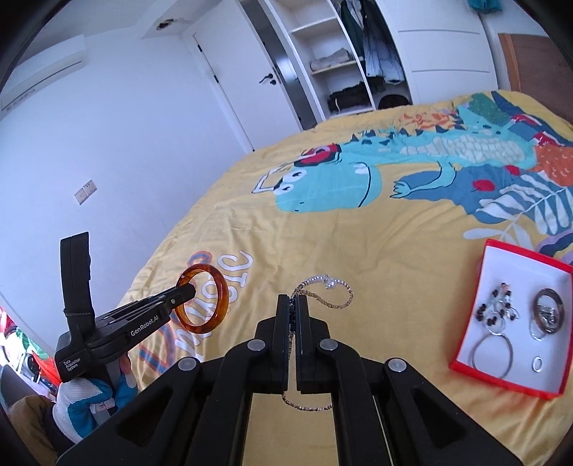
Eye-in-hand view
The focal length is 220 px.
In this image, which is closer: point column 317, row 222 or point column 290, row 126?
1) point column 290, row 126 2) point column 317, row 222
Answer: 2
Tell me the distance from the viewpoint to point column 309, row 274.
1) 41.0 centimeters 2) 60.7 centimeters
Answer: 1
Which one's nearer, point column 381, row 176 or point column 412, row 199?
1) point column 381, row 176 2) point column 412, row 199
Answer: 2
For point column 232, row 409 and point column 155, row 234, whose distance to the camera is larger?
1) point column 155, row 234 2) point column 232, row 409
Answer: 1
